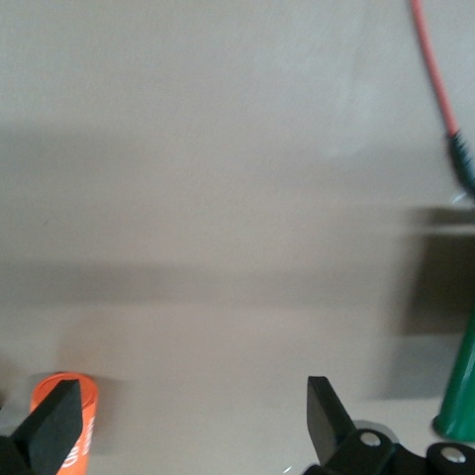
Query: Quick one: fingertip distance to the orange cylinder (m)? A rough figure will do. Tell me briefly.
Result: Distance from the fingertips to the orange cylinder: 0.19 meters.
